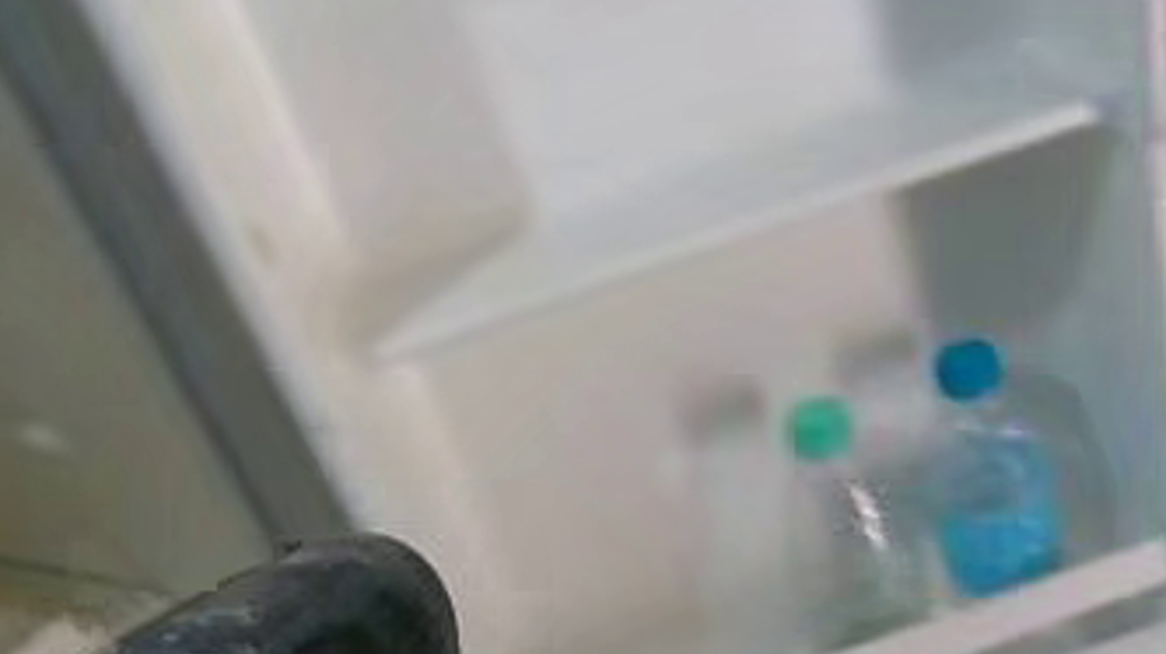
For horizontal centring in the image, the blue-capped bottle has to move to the left.
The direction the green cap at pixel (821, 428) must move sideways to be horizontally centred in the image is left.
